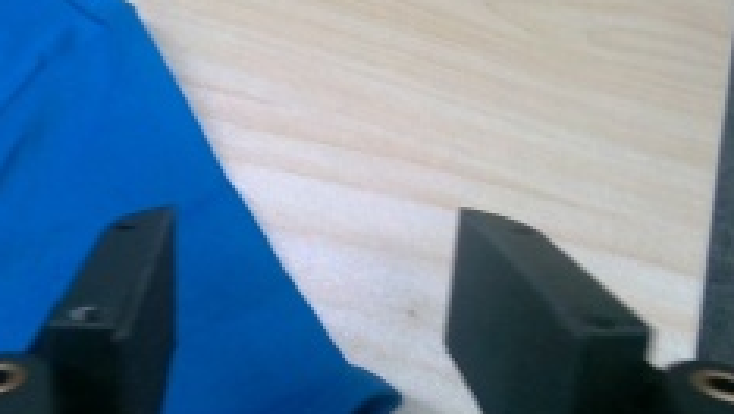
- How far from the surface at (x=305, y=76) is the surface at (x=541, y=224)?
- 2.5 in
- dist the surface at (x=7, y=302) to the surface at (x=51, y=180)?
- 1.1 in
- The surface at (x=271, y=145) is how far from the surface at (x=688, y=42)?
- 4.3 in
- Quick one: depth of the surface at (x=51, y=180)?
- 5.5 in
- what is distance of the surface at (x=271, y=145) to the camera
- 6.1 in
